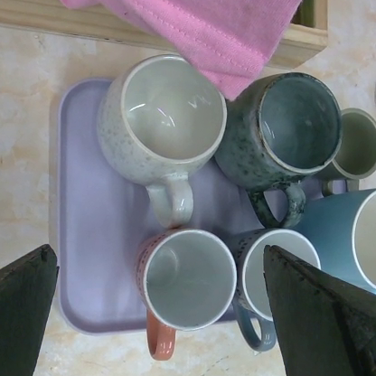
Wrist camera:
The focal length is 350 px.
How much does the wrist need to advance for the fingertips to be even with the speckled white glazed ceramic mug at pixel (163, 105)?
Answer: 7.5 inches
